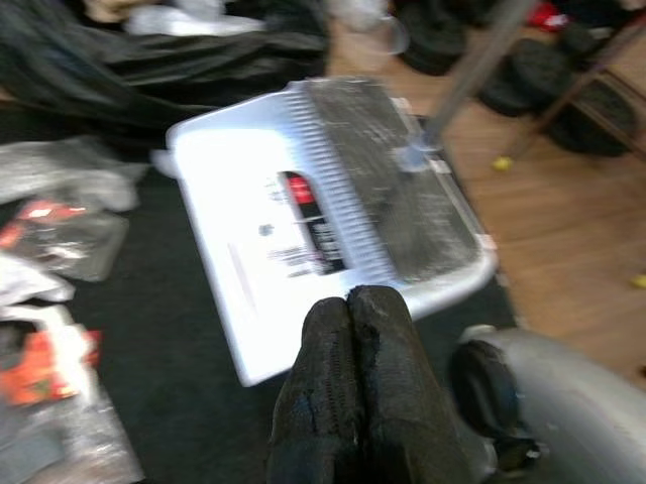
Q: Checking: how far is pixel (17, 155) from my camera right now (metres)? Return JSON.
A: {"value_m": 0.563}
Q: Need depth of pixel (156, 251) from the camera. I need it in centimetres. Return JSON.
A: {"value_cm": 58.5}
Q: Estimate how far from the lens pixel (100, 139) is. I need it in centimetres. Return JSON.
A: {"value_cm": 61.0}
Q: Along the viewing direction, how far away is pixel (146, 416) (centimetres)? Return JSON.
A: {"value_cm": 50.0}
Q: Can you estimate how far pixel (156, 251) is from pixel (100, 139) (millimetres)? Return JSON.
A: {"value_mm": 195}
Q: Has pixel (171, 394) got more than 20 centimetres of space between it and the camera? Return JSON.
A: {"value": true}
